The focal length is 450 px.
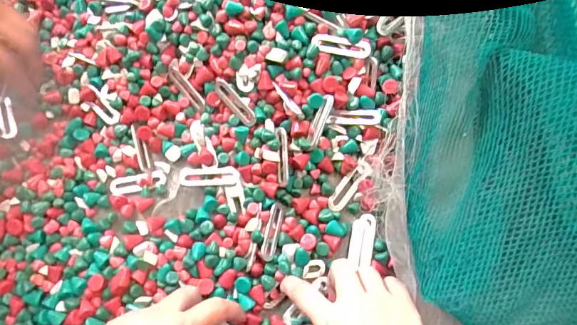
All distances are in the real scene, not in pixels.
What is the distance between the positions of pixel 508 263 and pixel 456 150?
87mm

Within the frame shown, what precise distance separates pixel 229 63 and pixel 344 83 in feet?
0.37

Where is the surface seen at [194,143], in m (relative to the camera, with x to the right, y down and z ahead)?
(-0.091, -0.018, 0.434)

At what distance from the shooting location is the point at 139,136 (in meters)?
0.44

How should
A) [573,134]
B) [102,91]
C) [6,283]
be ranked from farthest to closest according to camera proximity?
[102,91]
[6,283]
[573,134]

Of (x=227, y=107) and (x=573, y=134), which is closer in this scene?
(x=573, y=134)

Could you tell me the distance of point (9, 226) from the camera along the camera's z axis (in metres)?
0.41

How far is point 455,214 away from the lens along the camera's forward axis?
0.33 m

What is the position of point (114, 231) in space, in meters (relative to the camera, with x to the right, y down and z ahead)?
(-0.166, 0.065, 0.424)

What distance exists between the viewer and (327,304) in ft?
1.12

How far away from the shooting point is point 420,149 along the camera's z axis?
35.4 cm

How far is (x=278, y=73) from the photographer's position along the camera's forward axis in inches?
16.58

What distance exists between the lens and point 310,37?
1.385 feet

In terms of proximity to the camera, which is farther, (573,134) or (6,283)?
(6,283)

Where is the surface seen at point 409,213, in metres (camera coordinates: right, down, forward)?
(0.097, 0.041, 0.357)

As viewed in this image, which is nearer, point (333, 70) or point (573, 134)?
point (573, 134)

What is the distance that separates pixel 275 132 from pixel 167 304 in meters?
0.18

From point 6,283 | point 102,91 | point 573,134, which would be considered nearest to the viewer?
point 573,134

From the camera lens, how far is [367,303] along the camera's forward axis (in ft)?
1.10

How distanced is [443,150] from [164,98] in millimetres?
271

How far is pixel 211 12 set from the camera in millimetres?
426

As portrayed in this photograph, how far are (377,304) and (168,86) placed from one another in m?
0.29

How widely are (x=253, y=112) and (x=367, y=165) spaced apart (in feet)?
0.39
